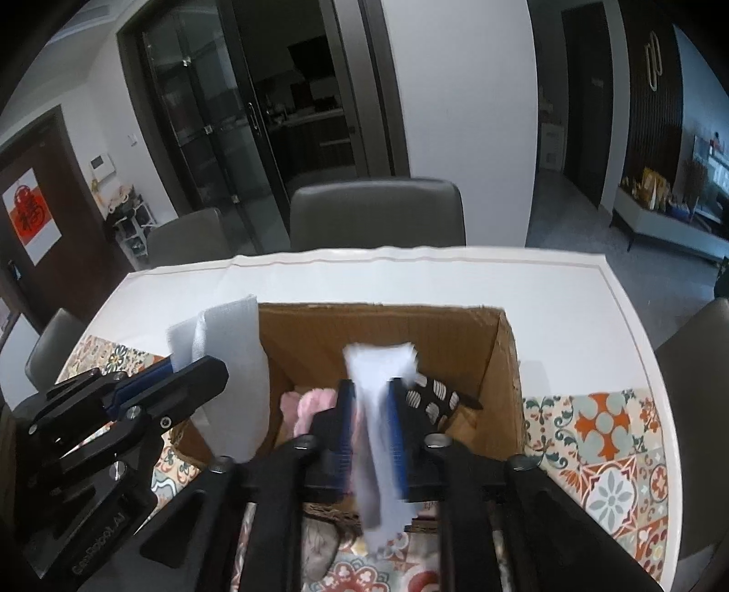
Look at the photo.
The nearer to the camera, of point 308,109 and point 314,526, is point 314,526.
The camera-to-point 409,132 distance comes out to 100 cm.
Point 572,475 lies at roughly 20 cm from the camera.
